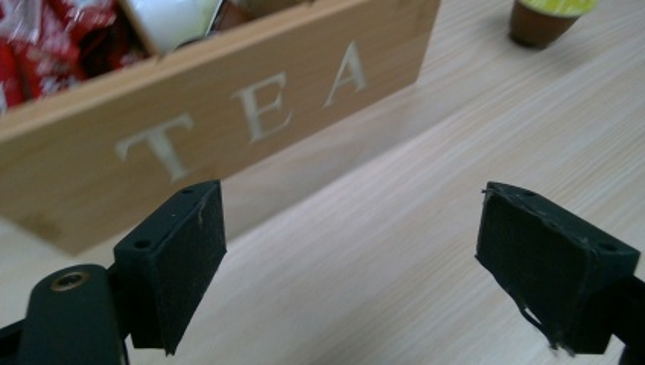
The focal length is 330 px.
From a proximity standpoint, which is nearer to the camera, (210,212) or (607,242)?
(607,242)

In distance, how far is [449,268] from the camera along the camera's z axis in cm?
15.9

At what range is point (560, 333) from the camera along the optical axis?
70 millimetres

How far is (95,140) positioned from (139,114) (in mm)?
19

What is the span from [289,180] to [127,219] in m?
0.085

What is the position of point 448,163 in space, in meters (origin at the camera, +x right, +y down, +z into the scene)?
(0.074, -0.011, 0.194)

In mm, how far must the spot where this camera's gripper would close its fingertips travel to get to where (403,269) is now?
64

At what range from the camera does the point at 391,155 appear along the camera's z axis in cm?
19.7

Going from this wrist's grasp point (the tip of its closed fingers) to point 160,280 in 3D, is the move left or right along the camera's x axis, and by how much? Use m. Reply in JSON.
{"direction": "left", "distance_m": 0.042}

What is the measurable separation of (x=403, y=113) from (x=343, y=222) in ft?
0.295

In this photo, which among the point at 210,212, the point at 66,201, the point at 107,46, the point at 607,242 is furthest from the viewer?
the point at 107,46

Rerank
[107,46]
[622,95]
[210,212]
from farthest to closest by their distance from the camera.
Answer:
[622,95], [107,46], [210,212]

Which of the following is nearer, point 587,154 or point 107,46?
point 107,46

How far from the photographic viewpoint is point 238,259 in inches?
6.36

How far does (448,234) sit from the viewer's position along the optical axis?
16.9cm

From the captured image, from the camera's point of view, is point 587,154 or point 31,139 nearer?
point 31,139

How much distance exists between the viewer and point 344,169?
0.627 ft

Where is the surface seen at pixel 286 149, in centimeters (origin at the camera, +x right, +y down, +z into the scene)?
(-2.2, -2.0, 19.9)

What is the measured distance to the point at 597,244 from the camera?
0.064 meters

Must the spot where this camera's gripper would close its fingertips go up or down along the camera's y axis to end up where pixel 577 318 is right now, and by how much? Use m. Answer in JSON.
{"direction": "down", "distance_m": 0.020}

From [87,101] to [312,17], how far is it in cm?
9.4

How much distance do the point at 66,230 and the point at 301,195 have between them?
11.0 centimetres

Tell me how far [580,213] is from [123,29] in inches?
10.16

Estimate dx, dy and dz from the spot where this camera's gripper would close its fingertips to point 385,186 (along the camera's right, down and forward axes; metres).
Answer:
(0.026, -0.006, 0.072)

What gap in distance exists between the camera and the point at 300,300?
0.151 meters

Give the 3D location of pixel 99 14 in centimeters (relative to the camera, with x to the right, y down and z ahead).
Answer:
(-10.8, -8.1, 15.8)

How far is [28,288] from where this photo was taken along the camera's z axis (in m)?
0.154
